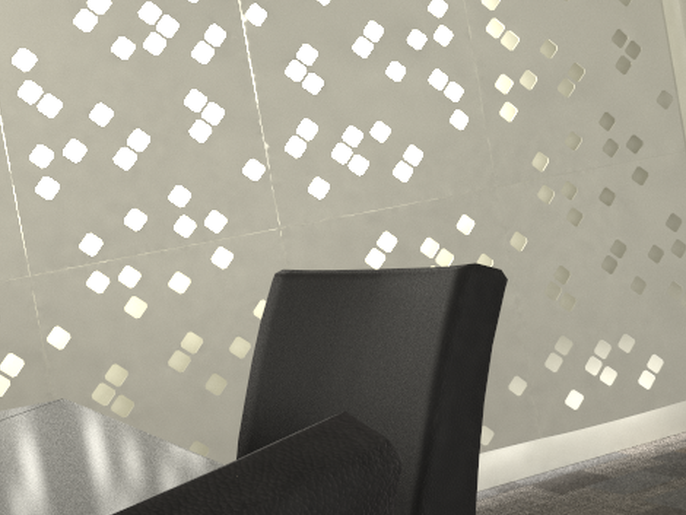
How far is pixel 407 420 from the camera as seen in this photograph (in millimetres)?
993

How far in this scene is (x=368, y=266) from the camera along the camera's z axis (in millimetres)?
3126

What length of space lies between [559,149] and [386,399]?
7.93ft

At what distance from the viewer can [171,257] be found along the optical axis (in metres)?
2.97

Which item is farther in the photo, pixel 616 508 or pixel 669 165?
pixel 669 165

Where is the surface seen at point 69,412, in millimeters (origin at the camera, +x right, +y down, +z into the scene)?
(-273, 154, 1284)

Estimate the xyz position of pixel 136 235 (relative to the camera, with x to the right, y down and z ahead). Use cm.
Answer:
(-47, -5, 293)

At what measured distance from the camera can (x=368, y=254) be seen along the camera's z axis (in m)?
3.22

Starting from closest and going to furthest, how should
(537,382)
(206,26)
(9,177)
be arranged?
1. (9,177)
2. (206,26)
3. (537,382)

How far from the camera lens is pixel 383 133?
10.6ft

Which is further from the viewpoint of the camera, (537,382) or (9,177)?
(537,382)

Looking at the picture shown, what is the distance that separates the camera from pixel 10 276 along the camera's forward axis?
2797 millimetres

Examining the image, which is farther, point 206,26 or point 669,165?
point 669,165

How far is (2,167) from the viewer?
2796 mm

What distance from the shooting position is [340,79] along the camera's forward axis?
3.12 meters

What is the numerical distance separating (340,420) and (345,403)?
0.73m

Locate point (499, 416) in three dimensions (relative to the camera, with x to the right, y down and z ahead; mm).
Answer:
(395, 401, 3284)

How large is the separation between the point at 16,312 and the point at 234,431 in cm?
57

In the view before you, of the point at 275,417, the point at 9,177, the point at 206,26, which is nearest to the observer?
the point at 275,417

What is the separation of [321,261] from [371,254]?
0.18 metres

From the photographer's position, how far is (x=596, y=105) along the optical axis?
3.42m

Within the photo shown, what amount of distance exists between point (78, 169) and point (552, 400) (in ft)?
4.39

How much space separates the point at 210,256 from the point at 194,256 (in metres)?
0.04
